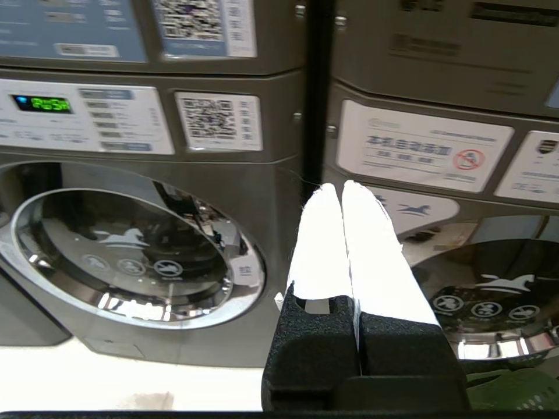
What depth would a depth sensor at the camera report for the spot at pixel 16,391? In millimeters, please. 1171 mm
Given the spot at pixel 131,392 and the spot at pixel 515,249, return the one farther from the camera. The spot at pixel 131,392
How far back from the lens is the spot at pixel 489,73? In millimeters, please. 361 mm
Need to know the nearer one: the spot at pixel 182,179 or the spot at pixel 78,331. The spot at pixel 182,179
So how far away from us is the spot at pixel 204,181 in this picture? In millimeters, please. 575 mm
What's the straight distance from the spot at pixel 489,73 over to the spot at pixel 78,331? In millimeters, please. 1122 mm
